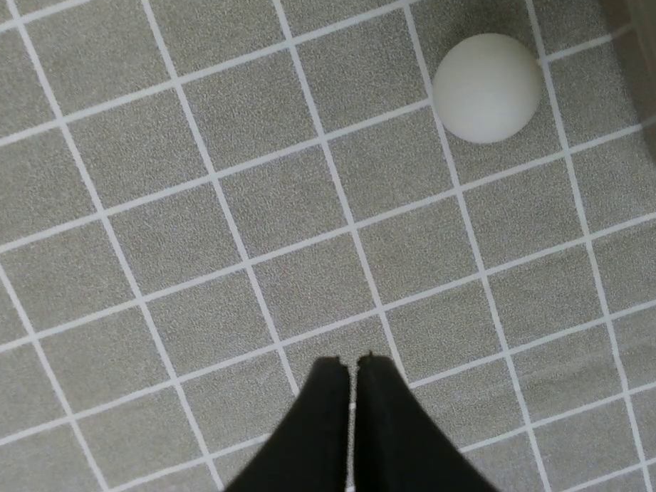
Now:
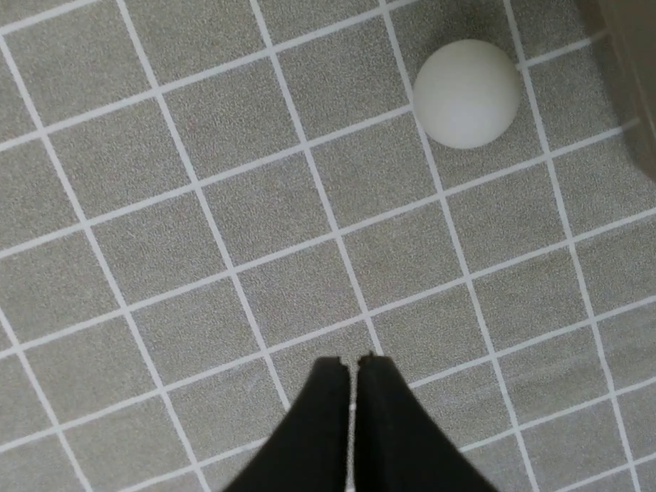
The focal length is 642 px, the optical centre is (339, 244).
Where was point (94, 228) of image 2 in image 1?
[111, 218]
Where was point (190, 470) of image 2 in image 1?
[202, 461]
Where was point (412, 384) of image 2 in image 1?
[422, 381]
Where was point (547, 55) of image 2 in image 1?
[567, 51]
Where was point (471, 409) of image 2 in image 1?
[483, 405]
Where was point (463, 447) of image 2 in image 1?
[473, 444]
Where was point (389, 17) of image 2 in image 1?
[410, 10]
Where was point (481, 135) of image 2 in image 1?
[500, 130]
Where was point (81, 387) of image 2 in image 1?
[95, 376]
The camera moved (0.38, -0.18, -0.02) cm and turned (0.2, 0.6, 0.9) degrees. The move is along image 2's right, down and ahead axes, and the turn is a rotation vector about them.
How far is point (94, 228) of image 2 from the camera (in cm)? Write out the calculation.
Same point in image 1: (111, 218)
Lens distortion: small
Corrected for the turn = (111, 218) rotated by (-0.2, -0.6, -0.9) degrees = (103, 224)
Parallax in x = 103 − 94 = 9 px, too small to triangulate
Depth by eye ≈ 26.4 cm
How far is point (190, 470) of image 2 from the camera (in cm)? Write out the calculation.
Same point in image 1: (202, 461)
Lens distortion: small
Corrected for the turn = (202, 461) rotated by (-0.2, -0.6, -0.9) degrees = (198, 466)
Parallax in x = 198 − 190 = 8 px, too small to triangulate
Depth by eye ≈ 29.1 cm
